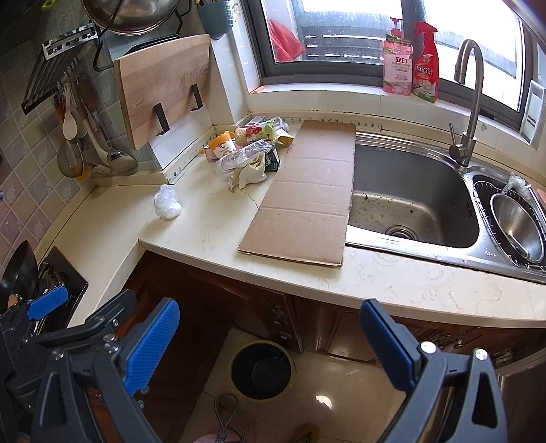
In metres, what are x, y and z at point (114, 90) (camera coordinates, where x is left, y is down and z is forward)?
(0.379, -0.327, 0.359)

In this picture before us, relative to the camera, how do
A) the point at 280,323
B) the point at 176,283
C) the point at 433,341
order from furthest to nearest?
the point at 176,283
the point at 280,323
the point at 433,341

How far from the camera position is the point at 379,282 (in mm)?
276

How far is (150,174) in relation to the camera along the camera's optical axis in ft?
1.789

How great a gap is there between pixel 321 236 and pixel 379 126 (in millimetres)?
476

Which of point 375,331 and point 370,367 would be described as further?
point 370,367

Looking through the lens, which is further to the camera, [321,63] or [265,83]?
[265,83]

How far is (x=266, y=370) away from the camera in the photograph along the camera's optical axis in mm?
822

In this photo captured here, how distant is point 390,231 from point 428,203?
17.3cm

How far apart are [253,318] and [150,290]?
0.951ft

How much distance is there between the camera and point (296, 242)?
0.339 meters

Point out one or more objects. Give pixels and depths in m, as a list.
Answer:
- countertop [203,237]: 0.392 m
- sink [409,201]: 0.611 m

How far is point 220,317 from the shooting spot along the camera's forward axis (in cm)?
84.9

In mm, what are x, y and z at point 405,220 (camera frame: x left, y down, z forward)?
(-405, -9, 590)

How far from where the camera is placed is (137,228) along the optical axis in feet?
1.484

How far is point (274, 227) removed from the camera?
14.51 inches

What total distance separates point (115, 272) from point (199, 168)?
0.346 metres

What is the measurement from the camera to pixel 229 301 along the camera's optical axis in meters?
0.539
